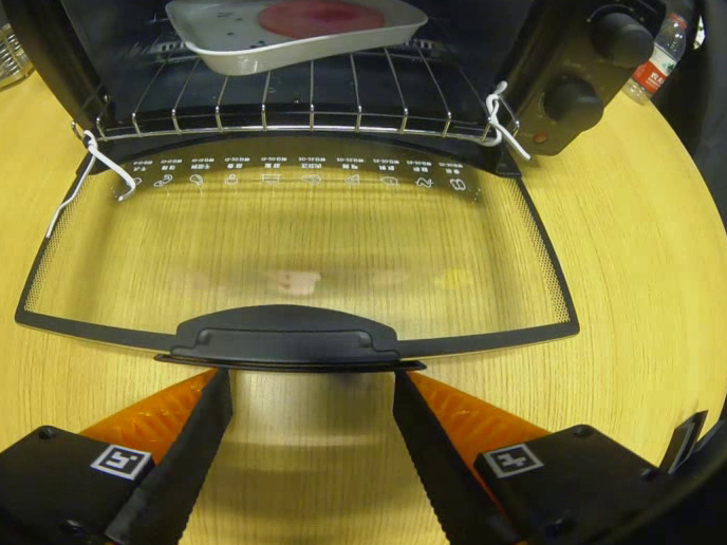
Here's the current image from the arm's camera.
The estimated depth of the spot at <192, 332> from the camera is 0.115 meters.
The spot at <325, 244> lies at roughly 0.186 meters from the camera.
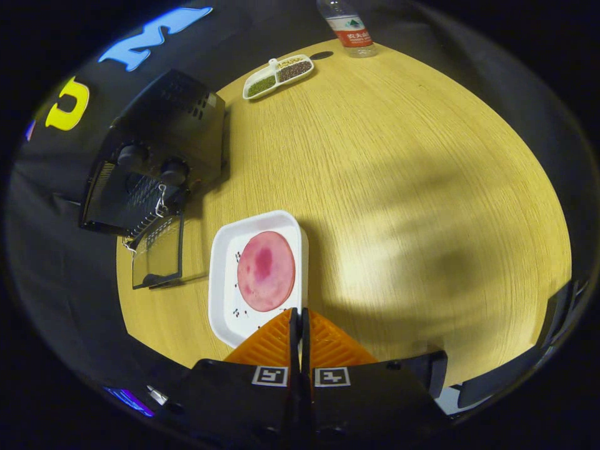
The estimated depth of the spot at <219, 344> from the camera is 0.203 meters.
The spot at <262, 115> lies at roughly 0.308 meters from the camera.
